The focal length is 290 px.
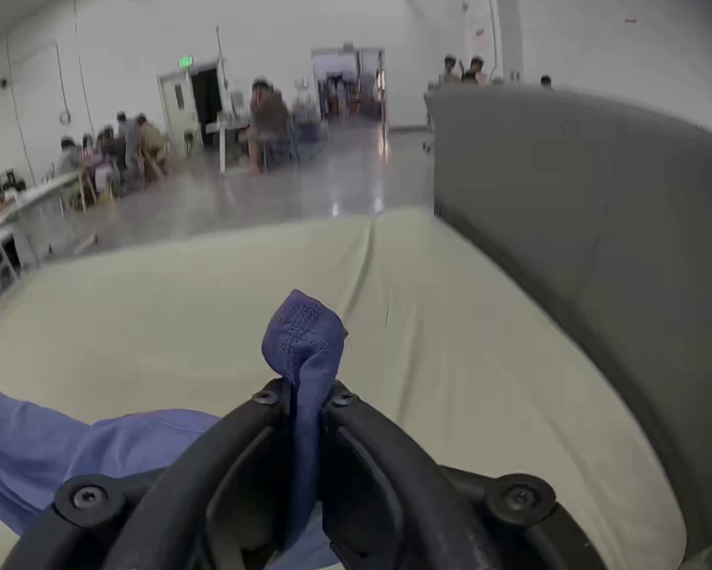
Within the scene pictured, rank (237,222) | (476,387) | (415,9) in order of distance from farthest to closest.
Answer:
1. (415,9)
2. (237,222)
3. (476,387)

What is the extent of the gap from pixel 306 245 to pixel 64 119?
312.10 inches

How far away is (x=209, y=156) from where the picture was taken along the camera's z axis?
5146mm

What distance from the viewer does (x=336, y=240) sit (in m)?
0.956

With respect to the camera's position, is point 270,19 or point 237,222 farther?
point 270,19

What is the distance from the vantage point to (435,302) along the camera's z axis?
68.9 cm

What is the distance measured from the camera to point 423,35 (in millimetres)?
5187

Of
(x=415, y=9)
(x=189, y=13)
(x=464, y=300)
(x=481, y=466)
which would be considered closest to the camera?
(x=481, y=466)

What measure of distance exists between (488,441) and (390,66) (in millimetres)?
7383

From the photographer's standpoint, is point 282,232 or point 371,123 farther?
point 371,123

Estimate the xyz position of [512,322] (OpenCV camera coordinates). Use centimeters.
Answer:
(36.6, 9.2, 62.5)

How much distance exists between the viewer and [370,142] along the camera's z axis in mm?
5324

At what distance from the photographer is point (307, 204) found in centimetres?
262.1

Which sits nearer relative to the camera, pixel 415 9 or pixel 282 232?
pixel 282 232

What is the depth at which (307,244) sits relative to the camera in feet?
3.060

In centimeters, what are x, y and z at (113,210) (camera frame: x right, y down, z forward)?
(-316.1, -92.9, 282.4)

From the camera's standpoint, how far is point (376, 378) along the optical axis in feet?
1.707

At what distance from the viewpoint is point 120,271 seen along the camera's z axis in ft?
2.655

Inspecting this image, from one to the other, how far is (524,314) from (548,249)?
16.4 centimetres

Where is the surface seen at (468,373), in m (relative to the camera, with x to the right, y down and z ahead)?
(0.217, 0.168, 0.523)

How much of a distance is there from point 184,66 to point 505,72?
23.757 feet

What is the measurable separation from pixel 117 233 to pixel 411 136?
229.89 inches

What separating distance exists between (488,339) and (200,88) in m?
6.861
